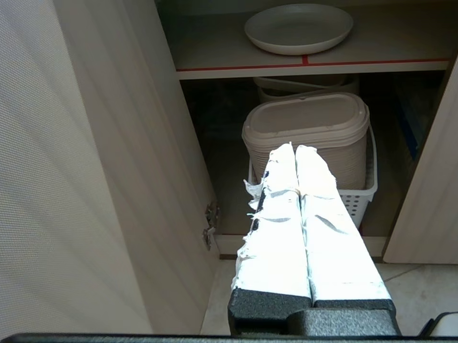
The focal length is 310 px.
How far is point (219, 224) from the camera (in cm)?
77.0
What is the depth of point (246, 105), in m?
1.092
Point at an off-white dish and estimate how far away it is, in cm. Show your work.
Position in the image: (298, 27)
Endpoints: (244, 31), (351, 28)
Size in the image = √((351 - 244)² + (31 - 28)²) = 107 px
True size ≈ 19.5 cm
Depth = focal length × true size / size in the image = 310 × 19.5 / 107 = 56.5 cm
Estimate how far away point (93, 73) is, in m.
0.324
